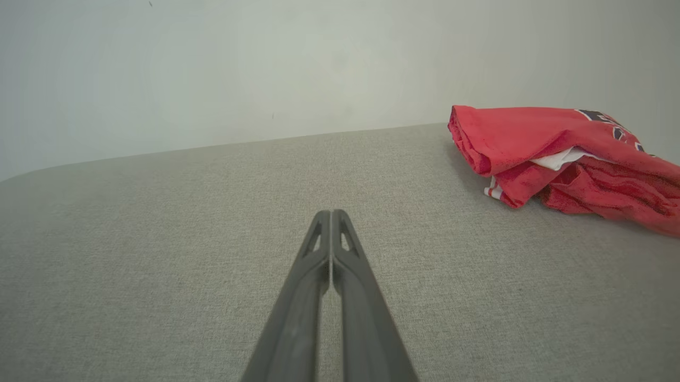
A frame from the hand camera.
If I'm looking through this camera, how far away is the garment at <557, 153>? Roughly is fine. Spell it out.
twenty-one centimetres
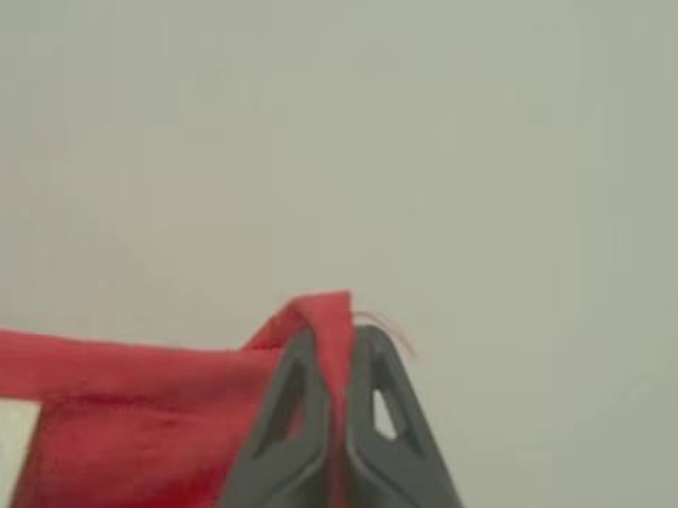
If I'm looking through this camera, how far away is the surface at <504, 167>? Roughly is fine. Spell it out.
thirty-one centimetres
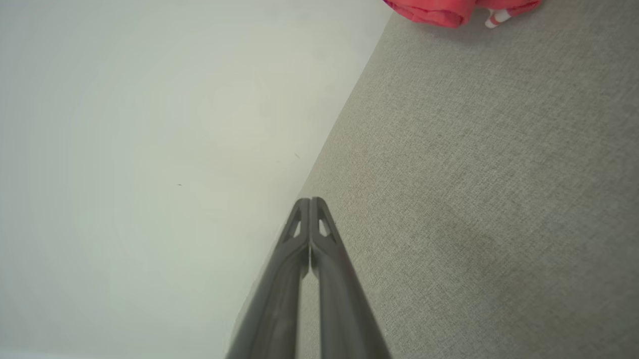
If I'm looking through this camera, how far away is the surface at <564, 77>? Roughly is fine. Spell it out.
fourteen centimetres
